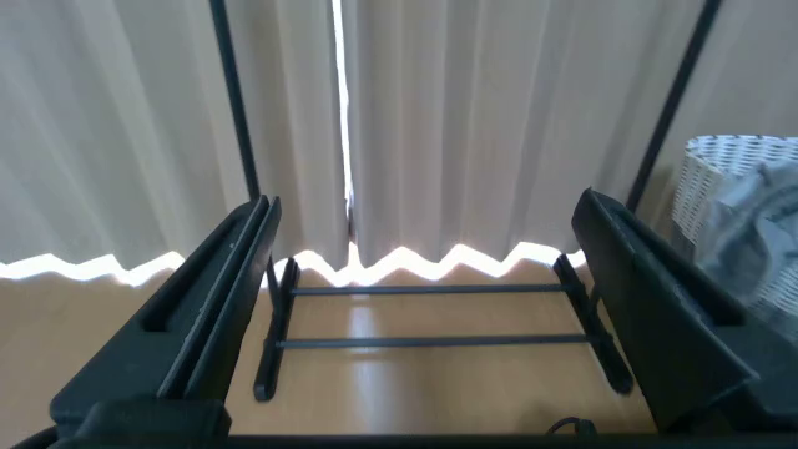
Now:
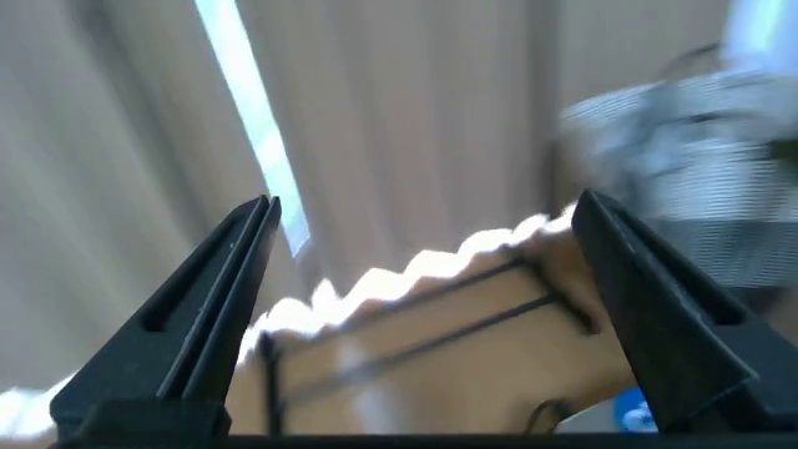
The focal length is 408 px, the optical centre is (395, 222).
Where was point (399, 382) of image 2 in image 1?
[403, 367]
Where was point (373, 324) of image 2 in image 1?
[397, 300]
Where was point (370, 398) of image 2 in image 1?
[370, 372]
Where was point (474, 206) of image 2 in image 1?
[541, 213]
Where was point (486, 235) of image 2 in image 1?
[543, 247]
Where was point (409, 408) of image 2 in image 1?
[404, 397]
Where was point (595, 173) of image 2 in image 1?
[693, 223]
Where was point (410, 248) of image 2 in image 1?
[459, 236]
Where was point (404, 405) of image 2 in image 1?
[400, 392]
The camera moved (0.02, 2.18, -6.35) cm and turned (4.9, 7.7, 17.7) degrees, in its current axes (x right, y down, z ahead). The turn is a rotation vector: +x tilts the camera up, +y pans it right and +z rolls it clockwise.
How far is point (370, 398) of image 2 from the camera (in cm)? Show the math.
Match in image 1: (370, 372)
Lens distortion: small
Without the rotation = (370, 372) rotated by (-4.9, -7.7, -17.7) degrees = (368, 423)
Shift in y = 423 − 398 = 25 px
Pixels from centre = 423 − 222 = 201 px
Depth = (focal length × move down − pixels from centre × move ahead) / shift = (408 × 2.18 − 201 × (-6.35)) / 25 = (889.44 − (-1276.35)) / 25 = 2165.79 / 25 = 86.6 cm
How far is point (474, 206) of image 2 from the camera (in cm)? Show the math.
Match in image 1: (541, 213)
Lens distortion: small
Without the rotation = (541, 213) rotated by (-4.9, -7.7, -17.7) degrees = (478, 213)
Shift in y = 213 − 206 = 7 px, too small to triangulate
Depth ≈ 117.2 cm
